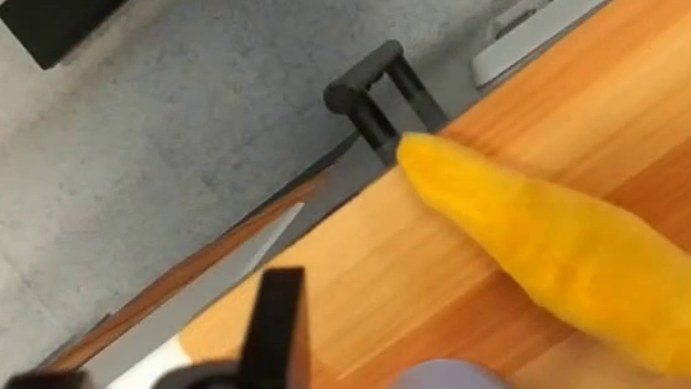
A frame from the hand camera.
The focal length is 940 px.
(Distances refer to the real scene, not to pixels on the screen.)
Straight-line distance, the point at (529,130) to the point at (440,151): 0.03 m.
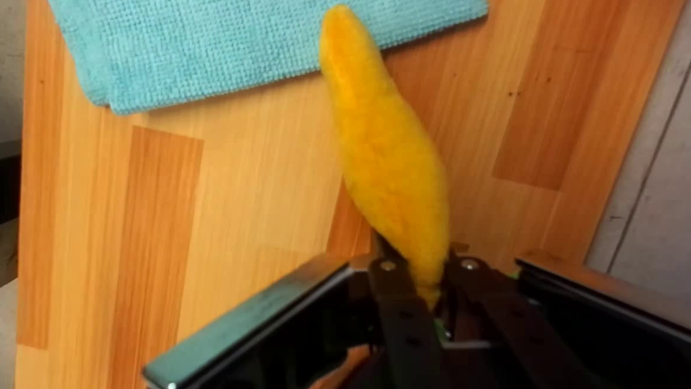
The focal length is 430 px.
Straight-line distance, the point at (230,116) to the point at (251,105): 0.01 m.
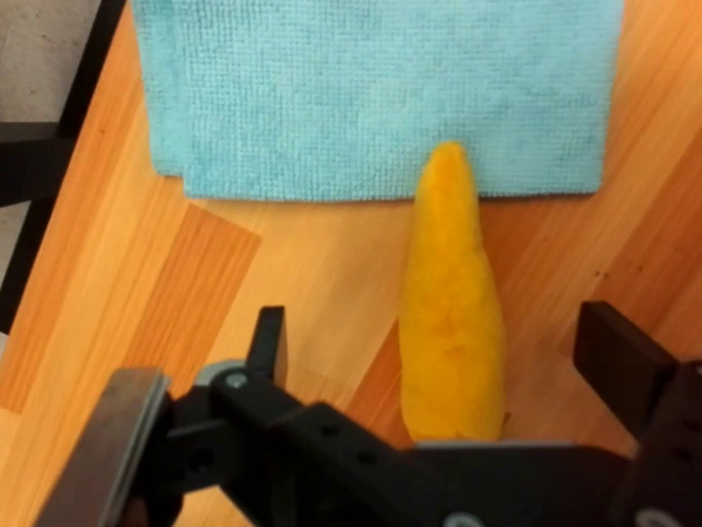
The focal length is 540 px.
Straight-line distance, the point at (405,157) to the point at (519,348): 0.09 m.
